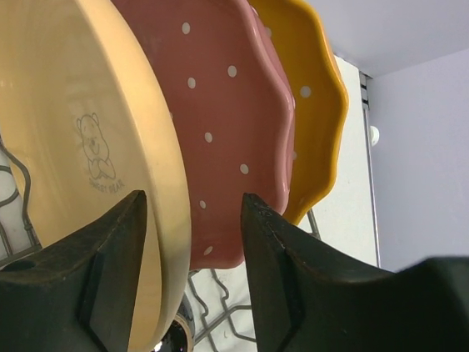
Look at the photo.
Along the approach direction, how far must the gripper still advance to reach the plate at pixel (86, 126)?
~50 mm

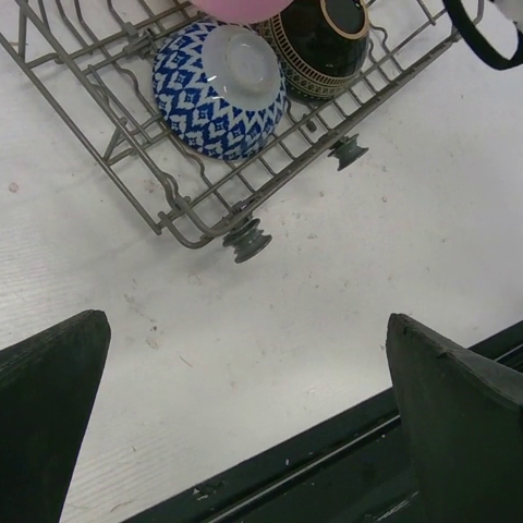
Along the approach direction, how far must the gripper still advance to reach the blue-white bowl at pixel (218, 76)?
~247 mm

